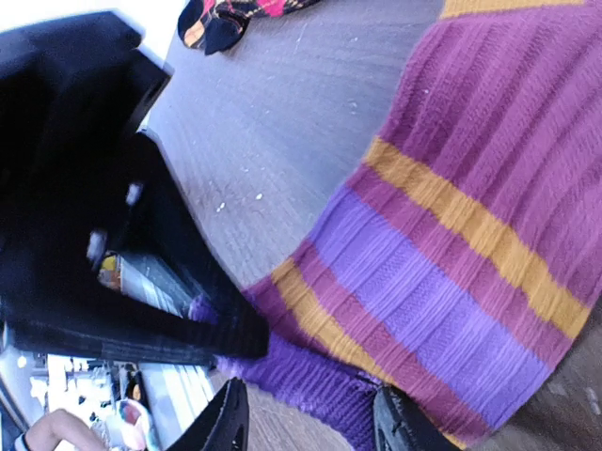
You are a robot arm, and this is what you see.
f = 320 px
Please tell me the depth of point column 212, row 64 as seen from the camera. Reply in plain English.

Depth: 260 mm.

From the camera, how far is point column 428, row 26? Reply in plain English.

Roughly 88 mm.

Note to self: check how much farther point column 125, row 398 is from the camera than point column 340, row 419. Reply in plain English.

Roughly 405 mm.

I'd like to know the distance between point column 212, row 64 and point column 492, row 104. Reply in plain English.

approx 262 mm

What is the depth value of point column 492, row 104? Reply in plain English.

Roughly 67 mm from the viewpoint.

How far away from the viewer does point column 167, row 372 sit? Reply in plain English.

318 mm, roughly.

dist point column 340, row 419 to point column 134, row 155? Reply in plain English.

Just about 101 mm.

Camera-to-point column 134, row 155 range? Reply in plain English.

Point column 134, row 155 sits about 83 mm away.

